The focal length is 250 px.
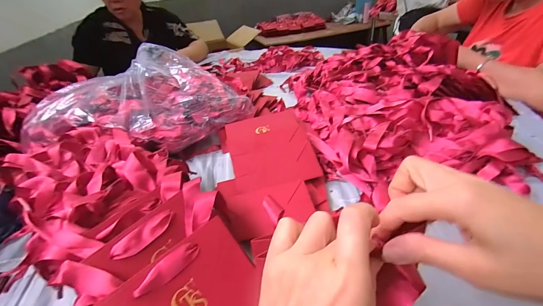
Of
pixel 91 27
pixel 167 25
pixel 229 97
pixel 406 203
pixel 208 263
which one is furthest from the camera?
pixel 167 25

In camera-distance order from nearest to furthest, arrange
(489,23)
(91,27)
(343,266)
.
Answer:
1. (343,266)
2. (489,23)
3. (91,27)

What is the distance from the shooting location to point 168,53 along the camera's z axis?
23.55 inches

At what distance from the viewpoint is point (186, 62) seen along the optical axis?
601 millimetres

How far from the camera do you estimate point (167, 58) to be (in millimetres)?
591

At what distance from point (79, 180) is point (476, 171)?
0.56 metres

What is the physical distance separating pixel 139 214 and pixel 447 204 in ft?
0.91

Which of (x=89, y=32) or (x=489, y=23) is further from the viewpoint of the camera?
(x=89, y=32)

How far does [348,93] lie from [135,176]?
1.458 feet

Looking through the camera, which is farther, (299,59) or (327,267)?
(299,59)

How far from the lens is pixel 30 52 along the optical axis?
1.08 m

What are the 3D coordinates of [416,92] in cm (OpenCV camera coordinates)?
(29.6, -12.3, 51.8)

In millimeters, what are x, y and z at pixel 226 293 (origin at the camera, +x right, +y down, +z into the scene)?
(-46, 144, 260)

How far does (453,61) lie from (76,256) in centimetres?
79.4

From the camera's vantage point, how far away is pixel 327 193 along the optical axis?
41.9cm

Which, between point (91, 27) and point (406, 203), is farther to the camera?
point (91, 27)

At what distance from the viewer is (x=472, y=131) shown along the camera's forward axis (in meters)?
0.40

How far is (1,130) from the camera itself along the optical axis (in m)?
0.59

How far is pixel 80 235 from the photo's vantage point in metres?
0.25

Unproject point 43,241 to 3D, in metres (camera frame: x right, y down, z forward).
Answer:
(-0.223, 0.087, 0.249)

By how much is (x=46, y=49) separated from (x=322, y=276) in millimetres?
1578

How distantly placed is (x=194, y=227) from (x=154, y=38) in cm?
123.7

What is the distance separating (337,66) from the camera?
0.70 meters
